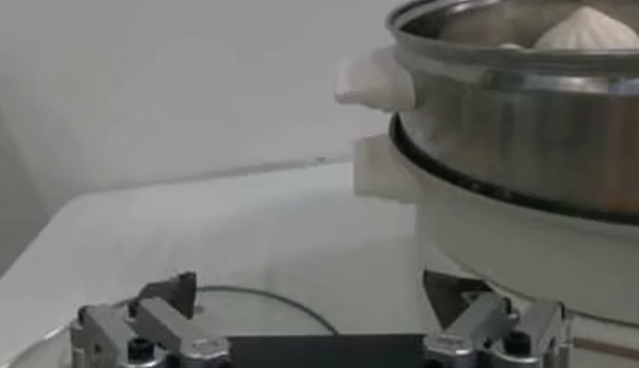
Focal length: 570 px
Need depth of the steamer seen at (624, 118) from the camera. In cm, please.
22.7
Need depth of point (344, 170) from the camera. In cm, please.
69.2
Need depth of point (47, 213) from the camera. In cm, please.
75.4
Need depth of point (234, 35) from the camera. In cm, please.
65.9
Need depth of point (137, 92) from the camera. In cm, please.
68.6
